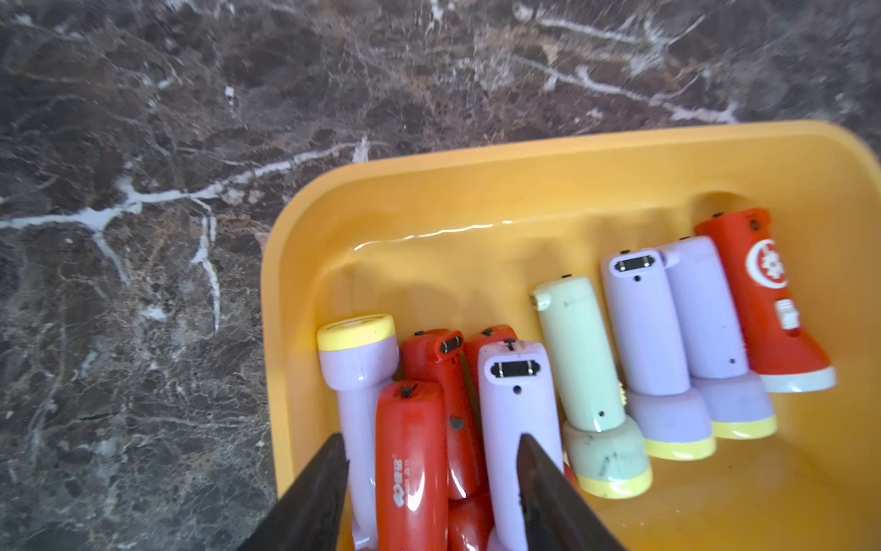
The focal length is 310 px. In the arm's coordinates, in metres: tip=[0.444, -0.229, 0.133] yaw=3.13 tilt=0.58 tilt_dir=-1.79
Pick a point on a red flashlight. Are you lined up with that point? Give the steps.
Red flashlight: at (429, 351)
Spot straight below the gripper: (416, 397)
Gap right in the image ≈ 0.010 m
Gap up in the image ≈ 0.017 m
Image right, in the arm's axes = (cos(yaw), sin(yaw)) = (cos(3.13), sin(3.13)) = (-1.000, 0.012)
Image up, in the arm's axes = (-sin(yaw), cos(yaw)) = (-0.012, -1.000)
Move = gap right × image right + gap up × image up = 0.010 × (-1.000, 0.012) + 0.017 × (-0.012, -1.000) = (-0.010, -0.017) m
Target = tip + move = (0.444, -0.229) + (-0.010, -0.017) = (0.434, -0.246) m
Length of the move = √((-0.010)² + (-0.017)²) = 0.01972 m
Lined up (within 0.02 m)? 0.01972 < 0.02, so yes
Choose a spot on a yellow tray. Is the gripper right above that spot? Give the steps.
Yellow tray: at (426, 238)
Spot straight below the gripper: (416, 397)
Gap right in the image ≈ 0.012 m
Gap up in the image ≈ 0.084 m
Image right, in the arm's axes = (cos(yaw), sin(yaw)) = (cos(3.13), sin(3.13)) = (-1.000, 0.012)
Image up, in the arm's axes = (-sin(yaw), cos(yaw)) = (-0.012, -1.000)
Move = gap right × image right + gap up × image up = 0.012 × (-1.000, 0.012) + 0.084 × (-0.012, -1.000) = (-0.013, -0.084) m
Target = tip + move = (0.444, -0.229) + (-0.013, -0.084) = (0.431, -0.313) m
Length of the move = √((-0.013)² + (-0.084)²) = 0.085 m
Lined up (within 0.02 m)? 0.085 ≥ 0.02, so no
